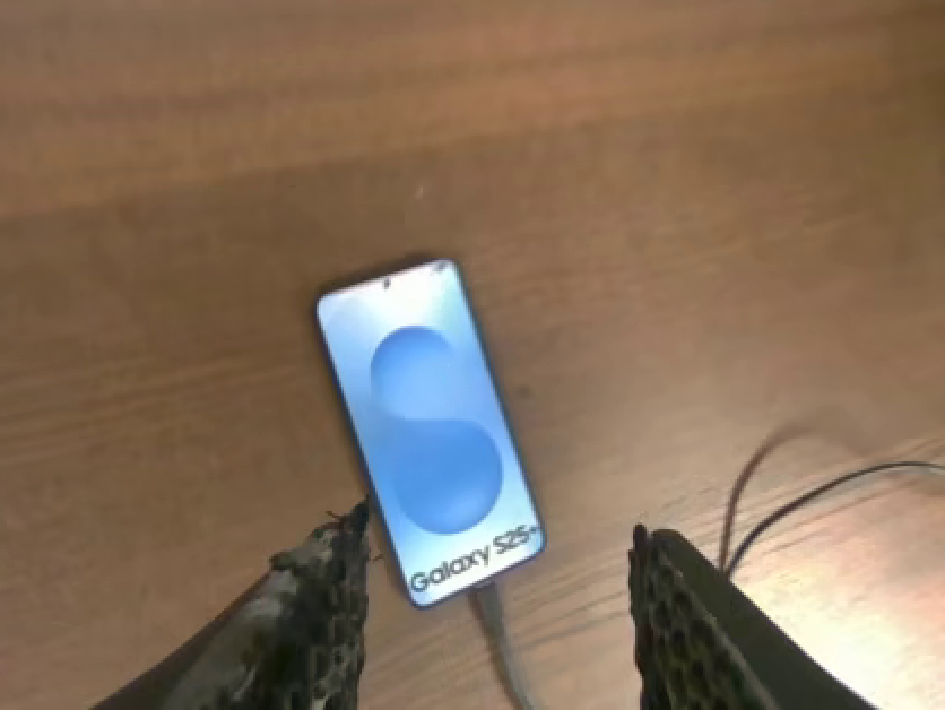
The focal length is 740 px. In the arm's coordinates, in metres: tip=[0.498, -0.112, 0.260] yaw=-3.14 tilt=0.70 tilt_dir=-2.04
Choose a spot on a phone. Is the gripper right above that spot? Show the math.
Phone: pixel (401, 328)
Where the gripper would land: (305, 458)
Offset right in the image ≈ 0.040 m
Offset up in the image ≈ 0.062 m
Image right, in the arm's axes = (cos(yaw), sin(yaw)) = (cos(-3.14), sin(-3.14)) = (-1.000, -0.002)
Image up, in the arm's axes = (-sin(yaw), cos(yaw)) = (0.002, -1.000)
Move = offset right × image right + offset up × image up = 0.040 × (-1.000, -0.002) + 0.062 × (0.002, -1.000) = (-0.040, -0.062) m
Target = tip + move = (0.498, -0.112) + (-0.040, -0.062) = (0.458, -0.174) m
Distance to move = √((-0.040)² + (-0.062)²) = 0.074 m
Lined up (within 0.02 m)? 0.074 ≥ 0.02, so no
